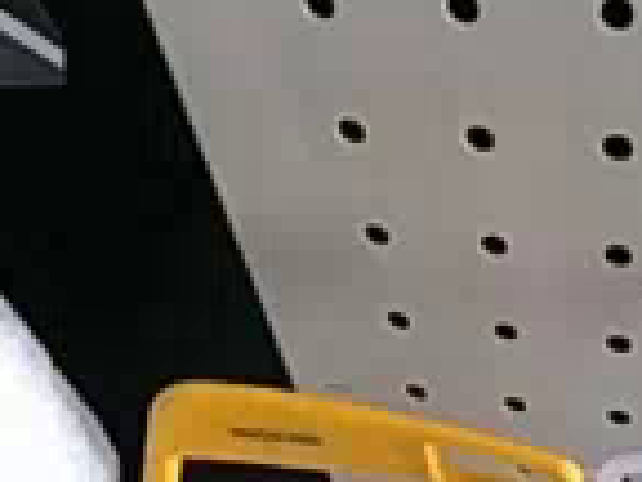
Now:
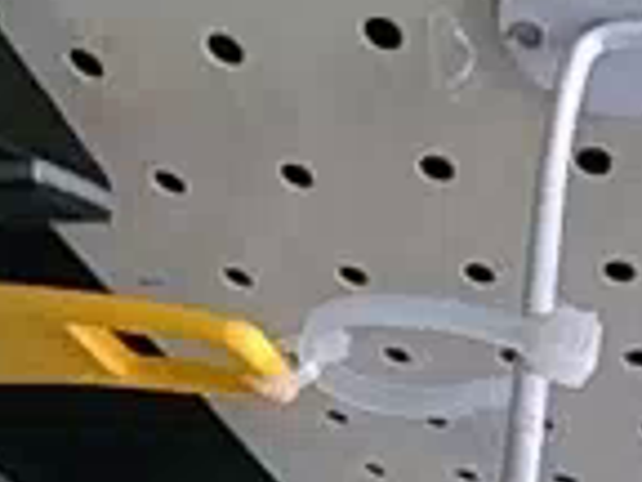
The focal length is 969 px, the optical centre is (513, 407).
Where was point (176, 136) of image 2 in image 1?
[418, 290]
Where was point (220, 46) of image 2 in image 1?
[491, 243]
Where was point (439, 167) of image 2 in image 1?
[620, 344]
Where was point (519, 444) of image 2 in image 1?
out of view
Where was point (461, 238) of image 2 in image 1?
[614, 391]
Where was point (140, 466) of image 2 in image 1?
out of view
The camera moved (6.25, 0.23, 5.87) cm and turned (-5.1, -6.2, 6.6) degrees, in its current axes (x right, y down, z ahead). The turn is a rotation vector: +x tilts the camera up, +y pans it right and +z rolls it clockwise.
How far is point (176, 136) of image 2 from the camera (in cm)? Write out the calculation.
Same point in image 1: (418, 290)
Lens distortion: small
Corrected for the turn = (418, 290) rotated by (5.1, 6.2, -6.6) degrees = (504, 208)
Shift in x = 504 - 176 = 328 px
Pixels from centre = 504 - 513 = -9 px
Depth = (focal length * move right - pixels from centre * move ahead) / shift = (969 * 6.25 - (-9) * 5.87) / 328 = (6056.25 - (-52.83)) / 328 = 6109.08 / 328 = 18.6 cm
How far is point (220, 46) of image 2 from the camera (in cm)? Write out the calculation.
Same point in image 1: (491, 243)
Lens distortion: small
Corrected for the turn = (491, 243) rotated by (5.1, 6.2, -6.6) degrees = (572, 150)
Shift in x = 572 - 220 = 352 px
Pixels from centre = 572 - 513 = 59 px
Depth = (focal length * move right - pixels from centre * move ahead) / shift = (969 * 6.25 - 59 * 5.87) / 352 = (6056.25 - 346.33) / 352 = 5709.92 / 352 = 16.2 cm
